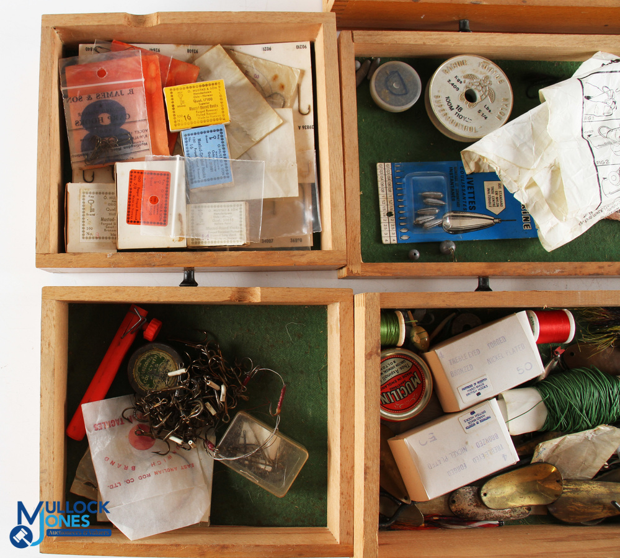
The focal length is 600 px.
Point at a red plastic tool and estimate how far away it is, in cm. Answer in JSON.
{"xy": [113, 364], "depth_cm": 44.3}
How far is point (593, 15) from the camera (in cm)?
46.8
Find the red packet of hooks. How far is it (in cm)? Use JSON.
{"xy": [105, 108], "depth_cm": 44.3}
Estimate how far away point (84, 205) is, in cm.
43.4
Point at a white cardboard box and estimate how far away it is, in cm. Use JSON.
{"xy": [453, 451], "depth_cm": 43.3}
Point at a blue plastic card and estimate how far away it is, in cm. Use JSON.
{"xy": [446, 204], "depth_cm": 47.3}
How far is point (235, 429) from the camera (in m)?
0.449
